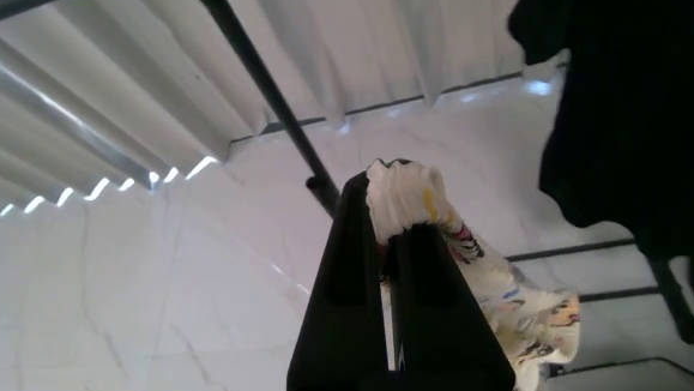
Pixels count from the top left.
1. Which one is closer to the lens, pixel (332,42) or pixel (106,239), in this image?
1. pixel (332,42)
2. pixel (106,239)
1.
2. Compare the depth of pixel (513,97) and pixel (35,44). Which is farther?
1. pixel (35,44)
2. pixel (513,97)
2.
3. Is pixel (248,341) at a shallower depth than pixel (83,205)?
1. Yes
2. No
1.
4. From this vantage point, how far off is pixel (300,6)?
1. 4.25 meters
2. 1.20 meters
3. 2.26 meters
4. 7.99 meters
2.
